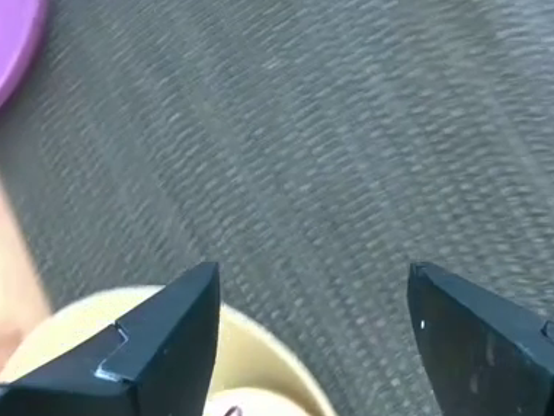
[request] What is the distance between the camera and the spot at pixel <165, 12>? [centimeters] Round it. Say it as you would aloud.
[reply] Twenty-six centimetres.
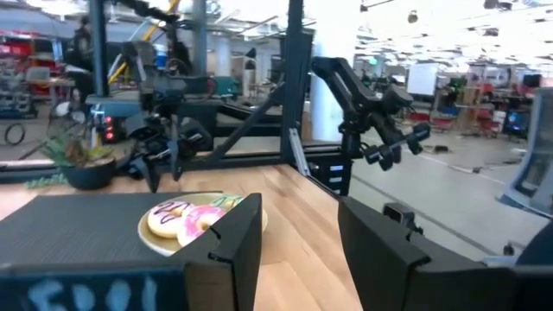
[request] What is the distance between the camera and the spot at pixel <296, 72>? [centimeters] Round it. Say it as you would aloud.
[reply] Seventy-five centimetres.
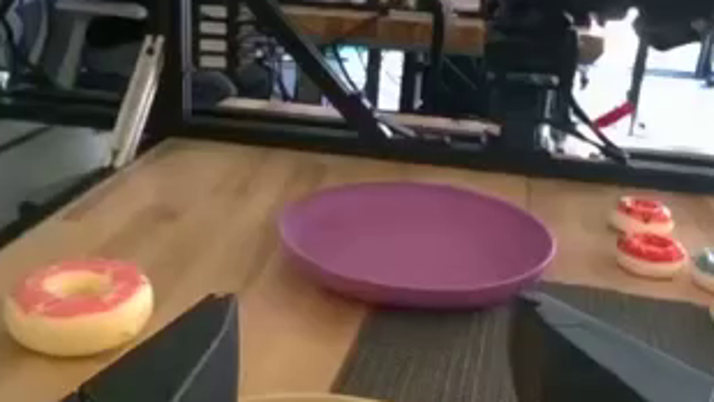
[request] What is the distance between the camera and the spot at pixel <343, 301>? [centimeters] Round it. Say it as you would aloud.
[reply] Forty-eight centimetres.
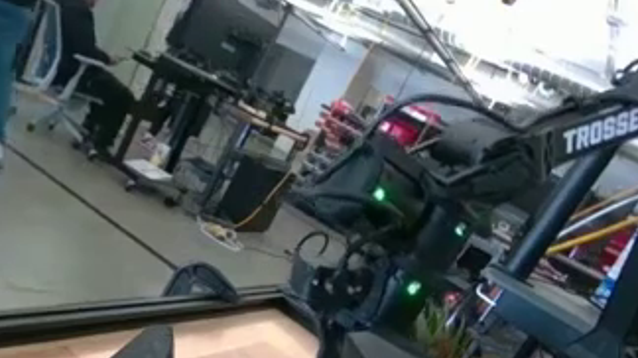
[request] What is the distance between the camera and the spot at pixel <386, 262>? [centimeters] Round it. Say it as you would aloud.
[reply] Fifty-one centimetres.
